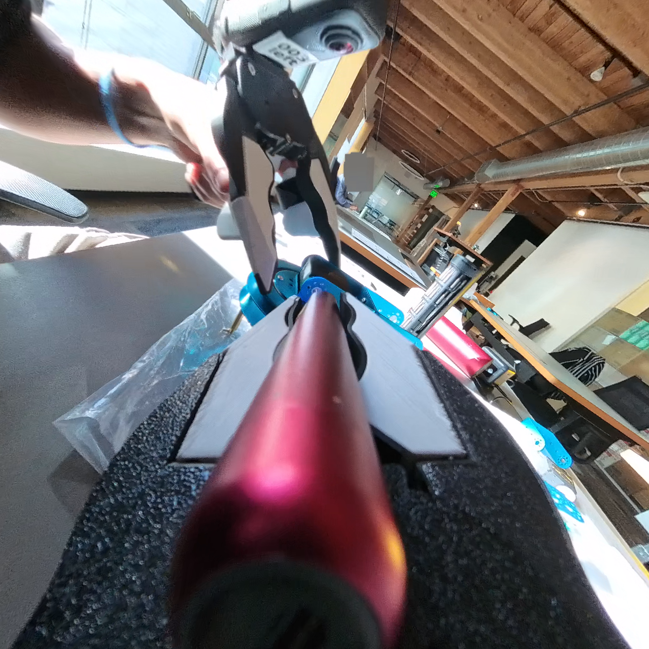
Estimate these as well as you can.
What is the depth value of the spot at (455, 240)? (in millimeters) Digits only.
3864

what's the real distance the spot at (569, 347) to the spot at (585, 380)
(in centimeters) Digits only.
213.6

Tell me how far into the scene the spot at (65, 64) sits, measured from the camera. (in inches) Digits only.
8.6

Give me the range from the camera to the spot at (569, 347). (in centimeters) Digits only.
450.4

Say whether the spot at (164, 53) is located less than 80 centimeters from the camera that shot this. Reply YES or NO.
NO

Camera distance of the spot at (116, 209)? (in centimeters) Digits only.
175.9

